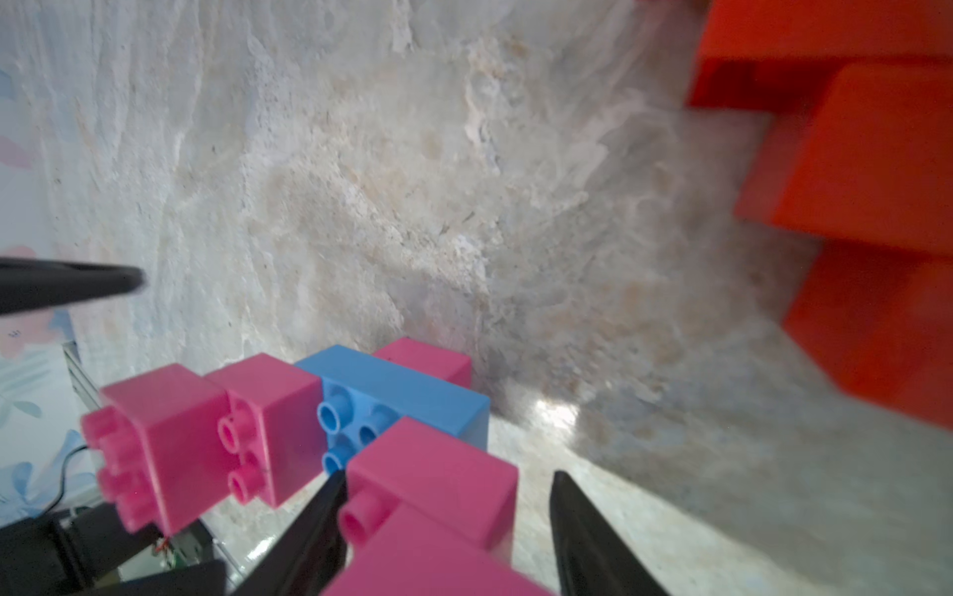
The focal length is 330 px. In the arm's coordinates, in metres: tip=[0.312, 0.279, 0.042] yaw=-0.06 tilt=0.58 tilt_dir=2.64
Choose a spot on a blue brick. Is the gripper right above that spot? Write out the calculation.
Blue brick: pixel (375, 392)
Spot straight below the gripper: (499, 434)
Gap right in the image ≈ -0.023 m
Gap up in the image ≈ 0.026 m
Image right, in the arm's axes = (cos(yaw), sin(yaw)) = (cos(-0.06), sin(-0.06)) = (0.998, -0.060)
Image up, in the arm's axes = (-sin(yaw), cos(yaw)) = (0.060, 0.998)
Move = gap right × image right + gap up × image up = -0.023 × (0.998, -0.060) + 0.026 × (0.060, 0.998) = (-0.021, 0.027) m
New position = tip + move = (0.312, 0.279) + (-0.021, 0.027) = (0.291, 0.306) m
Distance to move = √((-0.021)² + 0.027²) = 0.034 m
Lined up (within 0.02 m)? 0.034 ≥ 0.02, so no
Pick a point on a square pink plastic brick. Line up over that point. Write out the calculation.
Square pink plastic brick: pixel (154, 433)
Spot straight below the gripper: (499, 434)
Gap right in the image ≈ -0.059 m
Gap up in the image ≈ 0.024 m
Image right, in the arm's axes = (cos(yaw), sin(yaw)) = (cos(-0.06), sin(-0.06)) = (0.998, -0.060)
Image up, in the arm's axes = (-sin(yaw), cos(yaw)) = (0.060, 0.998)
Move = gap right × image right + gap up × image up = -0.059 × (0.998, -0.060) + 0.024 × (0.060, 0.998) = (-0.057, 0.027) m
New position = tip + move = (0.312, 0.279) + (-0.057, 0.027) = (0.255, 0.306) m
Distance to move = √((-0.057)² + 0.027²) = 0.063 m
Lined up already (within 0.02 m)? 0.063 ≥ 0.02, so no
